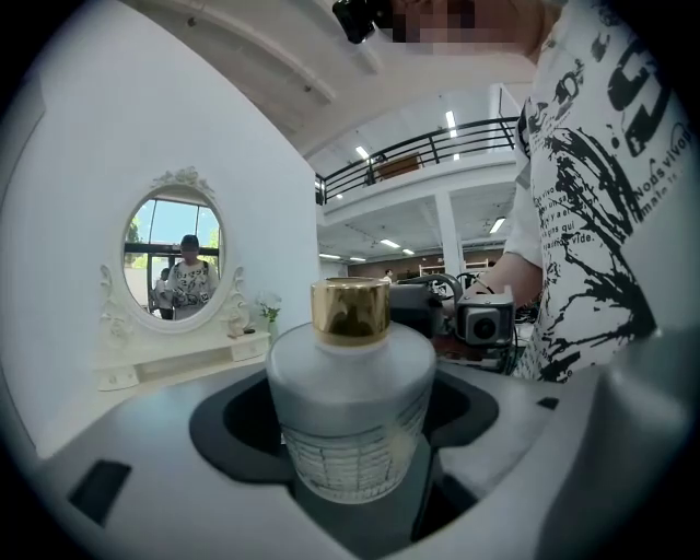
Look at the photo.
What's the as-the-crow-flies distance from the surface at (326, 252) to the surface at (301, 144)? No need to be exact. 297 centimetres
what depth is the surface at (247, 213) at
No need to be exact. 77 centimetres
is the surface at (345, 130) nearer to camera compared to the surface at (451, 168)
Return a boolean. false
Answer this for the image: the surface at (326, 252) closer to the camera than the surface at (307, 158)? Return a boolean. false
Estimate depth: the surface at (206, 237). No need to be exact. 62 centimetres
